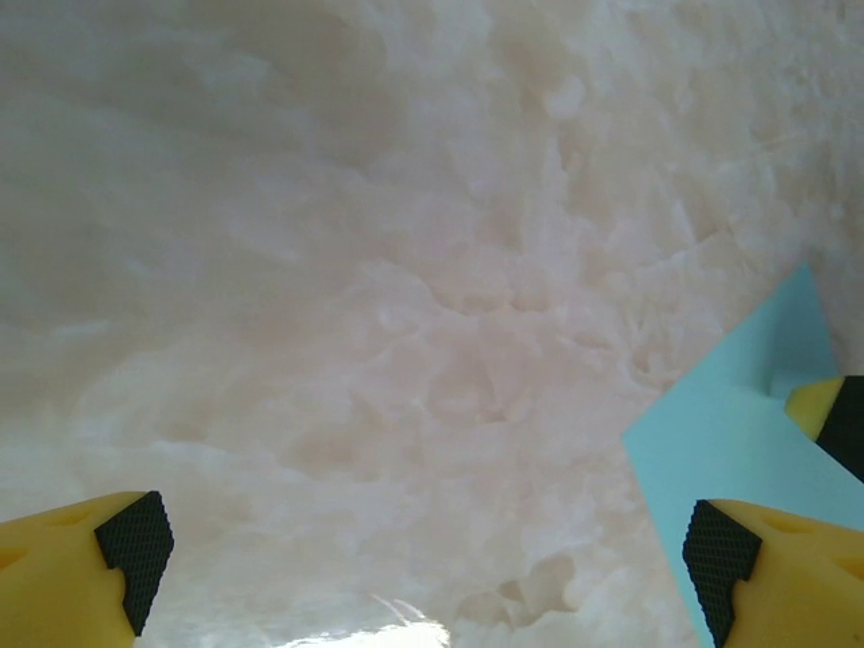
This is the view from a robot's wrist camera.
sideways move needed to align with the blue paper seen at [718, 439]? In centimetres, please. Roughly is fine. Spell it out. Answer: Fifteen centimetres right.
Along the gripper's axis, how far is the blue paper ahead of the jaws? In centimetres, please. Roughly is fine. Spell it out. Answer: Sixteen centimetres.
